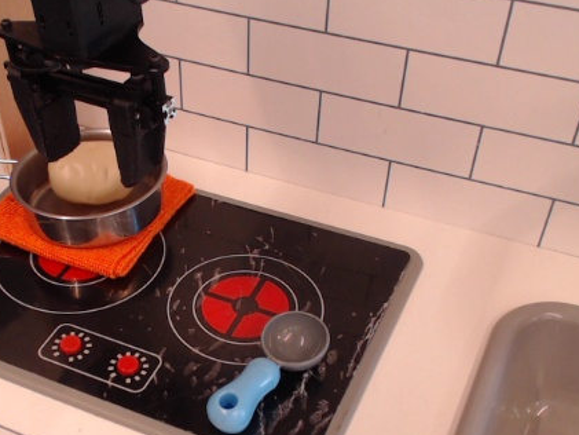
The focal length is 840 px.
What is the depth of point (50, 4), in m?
0.37
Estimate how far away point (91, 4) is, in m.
0.37
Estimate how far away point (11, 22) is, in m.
0.42
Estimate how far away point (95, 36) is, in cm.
38.1
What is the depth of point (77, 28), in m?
0.37
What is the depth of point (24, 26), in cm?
41.1
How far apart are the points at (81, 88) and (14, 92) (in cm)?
4.0
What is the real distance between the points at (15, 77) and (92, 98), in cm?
4.2
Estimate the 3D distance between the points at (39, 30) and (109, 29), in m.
0.03
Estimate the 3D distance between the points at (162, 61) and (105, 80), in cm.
4.2
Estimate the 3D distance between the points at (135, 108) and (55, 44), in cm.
4.7
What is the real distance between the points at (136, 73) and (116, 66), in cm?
1.1
